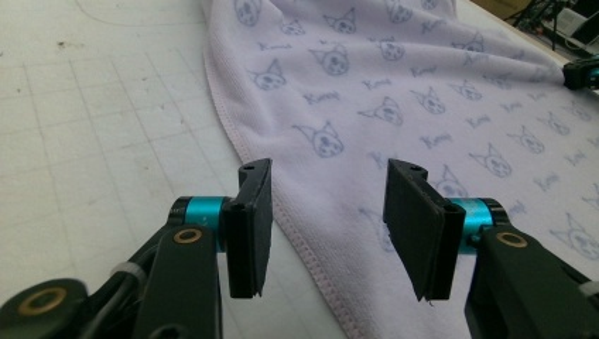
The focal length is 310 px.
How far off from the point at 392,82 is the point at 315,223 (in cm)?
14.7

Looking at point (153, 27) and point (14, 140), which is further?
point (153, 27)

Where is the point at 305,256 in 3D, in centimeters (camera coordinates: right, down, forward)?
(0.3, 3.6, 12.8)

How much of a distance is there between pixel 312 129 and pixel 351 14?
0.139 meters

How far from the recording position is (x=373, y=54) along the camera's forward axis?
239 mm

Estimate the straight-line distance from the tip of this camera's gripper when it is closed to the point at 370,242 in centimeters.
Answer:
4.4

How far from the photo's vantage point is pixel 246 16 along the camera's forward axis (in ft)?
0.682

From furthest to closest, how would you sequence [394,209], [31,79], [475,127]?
1. [475,127]
2. [31,79]
3. [394,209]

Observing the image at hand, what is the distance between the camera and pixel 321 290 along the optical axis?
121mm

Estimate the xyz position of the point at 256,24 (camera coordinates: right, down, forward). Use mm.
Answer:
(-30, -101, 212)

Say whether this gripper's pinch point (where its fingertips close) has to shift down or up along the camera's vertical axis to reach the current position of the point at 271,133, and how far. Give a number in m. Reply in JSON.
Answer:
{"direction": "up", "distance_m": 0.027}

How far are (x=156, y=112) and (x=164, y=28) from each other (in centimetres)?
8.6

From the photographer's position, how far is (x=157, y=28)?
20.7 cm

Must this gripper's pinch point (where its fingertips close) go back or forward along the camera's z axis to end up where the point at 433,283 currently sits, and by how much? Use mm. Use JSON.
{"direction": "back", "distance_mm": 41}

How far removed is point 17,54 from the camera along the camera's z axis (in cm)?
16.1

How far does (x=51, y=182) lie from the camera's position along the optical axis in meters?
0.121

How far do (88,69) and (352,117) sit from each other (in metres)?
0.153

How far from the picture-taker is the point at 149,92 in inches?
6.58

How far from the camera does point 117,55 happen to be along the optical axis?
180 mm

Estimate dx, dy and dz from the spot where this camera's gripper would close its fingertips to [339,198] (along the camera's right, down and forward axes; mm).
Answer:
(10, 7, 39)

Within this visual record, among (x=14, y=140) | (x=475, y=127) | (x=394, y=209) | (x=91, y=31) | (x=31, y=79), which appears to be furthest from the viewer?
(x=475, y=127)

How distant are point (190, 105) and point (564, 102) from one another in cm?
35.3

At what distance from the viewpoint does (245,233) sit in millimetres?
73

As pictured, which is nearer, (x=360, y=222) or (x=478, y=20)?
(x=360, y=222)

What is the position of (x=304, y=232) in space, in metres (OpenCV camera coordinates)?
(0.002, 0.028, 0.136)

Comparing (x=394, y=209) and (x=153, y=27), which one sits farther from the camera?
(x=153, y=27)

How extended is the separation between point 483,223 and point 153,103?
159 mm
